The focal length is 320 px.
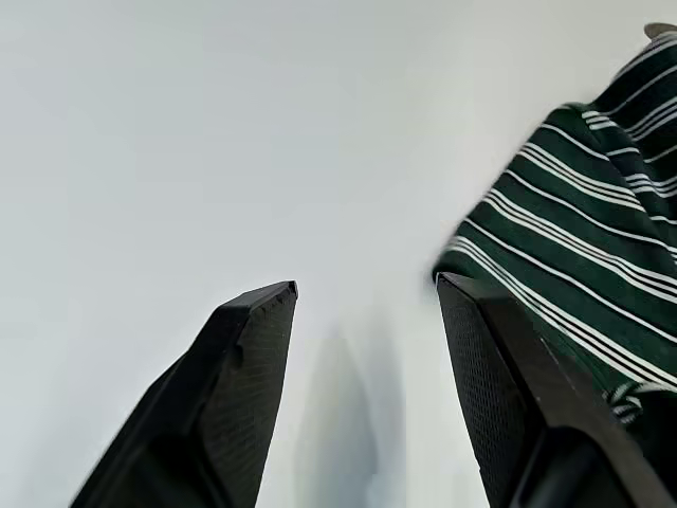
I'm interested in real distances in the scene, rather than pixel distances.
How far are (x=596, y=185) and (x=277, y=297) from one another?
8.15 inches

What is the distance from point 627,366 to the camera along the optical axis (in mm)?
149

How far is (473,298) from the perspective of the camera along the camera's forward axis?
0.236 ft

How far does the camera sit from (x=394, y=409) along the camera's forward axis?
13.0 centimetres

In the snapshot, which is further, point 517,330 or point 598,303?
point 598,303

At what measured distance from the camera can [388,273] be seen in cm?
16.3

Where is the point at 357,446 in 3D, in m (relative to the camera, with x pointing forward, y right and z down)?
(0.124, 0.003, 0.068)

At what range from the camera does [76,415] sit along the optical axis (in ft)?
0.400

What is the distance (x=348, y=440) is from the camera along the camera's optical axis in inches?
4.90

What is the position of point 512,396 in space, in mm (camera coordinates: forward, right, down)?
(56, 28, 22)

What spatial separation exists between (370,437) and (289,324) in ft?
0.204

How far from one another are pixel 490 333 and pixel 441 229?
12.5 centimetres

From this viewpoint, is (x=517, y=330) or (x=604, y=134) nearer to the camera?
(x=517, y=330)

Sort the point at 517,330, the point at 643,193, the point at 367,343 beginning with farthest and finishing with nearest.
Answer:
the point at 643,193, the point at 367,343, the point at 517,330

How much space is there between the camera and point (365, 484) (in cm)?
11.9

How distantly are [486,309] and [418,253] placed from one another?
105mm

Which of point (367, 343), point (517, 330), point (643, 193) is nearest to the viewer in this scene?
point (517, 330)

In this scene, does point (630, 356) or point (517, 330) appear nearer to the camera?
point (517, 330)

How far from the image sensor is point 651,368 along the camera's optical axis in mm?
148

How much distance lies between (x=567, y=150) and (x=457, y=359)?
190 millimetres

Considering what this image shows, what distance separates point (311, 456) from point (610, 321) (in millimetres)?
155

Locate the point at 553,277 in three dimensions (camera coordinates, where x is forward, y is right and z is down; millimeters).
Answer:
(168, 106, 4)

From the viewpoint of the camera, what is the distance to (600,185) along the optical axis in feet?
0.632
